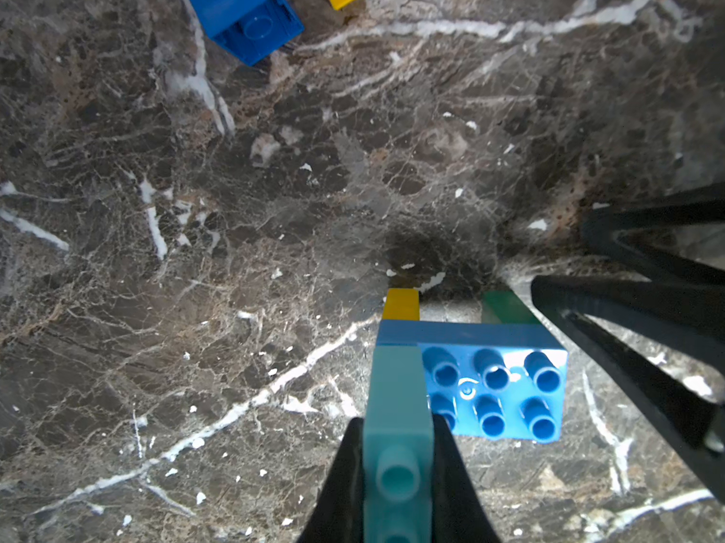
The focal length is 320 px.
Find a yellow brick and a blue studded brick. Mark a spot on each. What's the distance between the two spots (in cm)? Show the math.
Yellow brick: pixel (400, 305), depth ≈ 14.4 cm
Blue studded brick: pixel (490, 391), depth ≈ 10.8 cm
Difference across the image ≈ 3.6 cm
Depth difference = 14.4 - 10.8 = 3.6 cm
Straight-line distance = √(difference across the image² + depth difference²) = √(3.6² + 3.6²) = 5.1 cm
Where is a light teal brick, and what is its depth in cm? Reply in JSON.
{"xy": [398, 391], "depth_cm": 8.3}
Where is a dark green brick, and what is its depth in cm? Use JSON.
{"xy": [505, 308], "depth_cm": 13.9}
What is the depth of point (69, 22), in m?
0.156
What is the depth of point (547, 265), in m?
0.158
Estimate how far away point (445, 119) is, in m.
0.151
